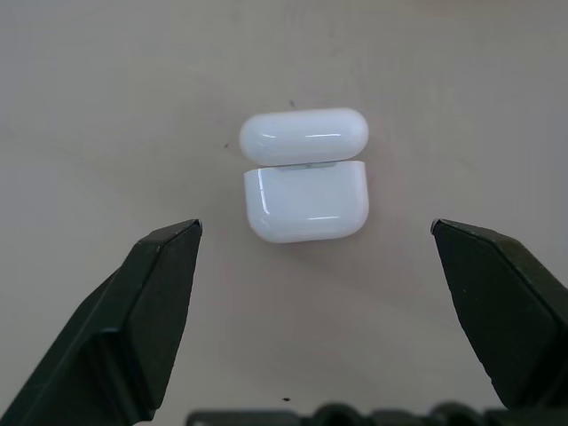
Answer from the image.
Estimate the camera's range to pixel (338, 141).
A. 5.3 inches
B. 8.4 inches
A.
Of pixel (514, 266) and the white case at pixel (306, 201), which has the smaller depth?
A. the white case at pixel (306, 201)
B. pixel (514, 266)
B.
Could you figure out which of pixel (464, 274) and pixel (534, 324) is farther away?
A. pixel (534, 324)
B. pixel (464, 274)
B.
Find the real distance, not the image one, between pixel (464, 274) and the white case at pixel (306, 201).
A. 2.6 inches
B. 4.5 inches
A.
